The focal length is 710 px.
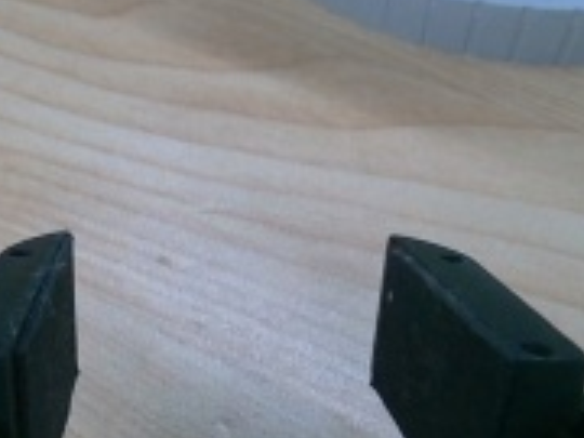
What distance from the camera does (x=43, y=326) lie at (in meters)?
0.079

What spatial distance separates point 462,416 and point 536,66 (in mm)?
115

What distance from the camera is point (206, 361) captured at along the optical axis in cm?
12.9

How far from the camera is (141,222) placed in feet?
0.486

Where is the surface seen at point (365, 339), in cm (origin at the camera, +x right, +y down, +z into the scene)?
(1.3, 2.2, 13.2)

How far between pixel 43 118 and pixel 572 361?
0.133 meters

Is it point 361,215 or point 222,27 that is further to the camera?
point 222,27

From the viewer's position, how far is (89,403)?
122mm

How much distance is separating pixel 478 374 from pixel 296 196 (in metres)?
0.077

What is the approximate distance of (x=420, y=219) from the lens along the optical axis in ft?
0.489

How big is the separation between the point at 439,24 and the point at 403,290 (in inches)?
3.79

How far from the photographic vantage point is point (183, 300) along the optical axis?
13.6 centimetres

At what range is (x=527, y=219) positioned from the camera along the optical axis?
0.149 metres

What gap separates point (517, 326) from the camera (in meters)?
0.082

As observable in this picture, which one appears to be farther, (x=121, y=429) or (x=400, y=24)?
(x=400, y=24)

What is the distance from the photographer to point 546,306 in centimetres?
13.7

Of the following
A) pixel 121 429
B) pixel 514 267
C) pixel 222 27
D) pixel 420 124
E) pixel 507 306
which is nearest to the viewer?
pixel 507 306

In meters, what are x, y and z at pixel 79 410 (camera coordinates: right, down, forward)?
(-0.038, 0.035, 0.122)

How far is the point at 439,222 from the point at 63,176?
8.2 cm

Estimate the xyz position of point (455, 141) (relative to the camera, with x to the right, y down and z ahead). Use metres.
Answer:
(0.034, -0.017, 0.162)

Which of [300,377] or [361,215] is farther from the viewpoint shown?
[361,215]

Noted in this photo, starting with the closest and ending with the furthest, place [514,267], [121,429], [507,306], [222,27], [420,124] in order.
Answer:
1. [507,306]
2. [121,429]
3. [514,267]
4. [420,124]
5. [222,27]

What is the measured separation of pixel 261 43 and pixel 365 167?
48 mm
